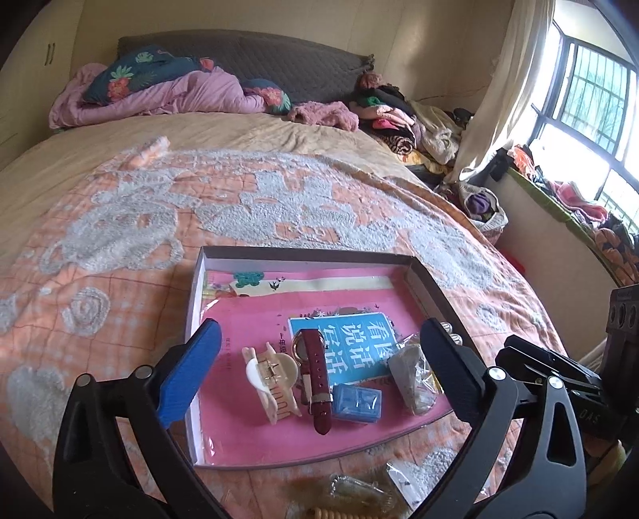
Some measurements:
Q1. Along the viewing direction, how far away is the small blue case at (x=357, y=403)?
A) 554 millimetres
B) 315 millimetres
C) 179 millimetres
A1. C

Q2. Along the viewing direction, how far away is the shallow box at (x=303, y=258)?
A) 641 millimetres
B) 310 millimetres
A2. B

Q3. Along the viewing direction, how far away is the surface at (x=364, y=113)?
A) 1498 millimetres
B) 832 millimetres
A3. A

Q4. Along the viewing direction, how far away is the surface at (x=378, y=62)?
A) 804 millimetres
B) 7070 millimetres
C) 1660 millimetres
D) 3426 millimetres
A4. C

Q5. Along the viewing direction, how far away is the dark red watch at (x=317, y=377)?
A) 174 millimetres
B) 17 millimetres
C) 37 millimetres
D) 80 millimetres
A5. A

Q6. Along the viewing direction, how far away is the surface at (x=226, y=167)?
A) 526 millimetres
B) 124 millimetres
C) 255 millimetres
D) 60 millimetres
A6. A

Q7. Which one is closer to the lens, the surface at (x=293, y=266) or the surface at (x=184, y=347), in this image?
A) the surface at (x=184, y=347)
B) the surface at (x=293, y=266)
A7. A

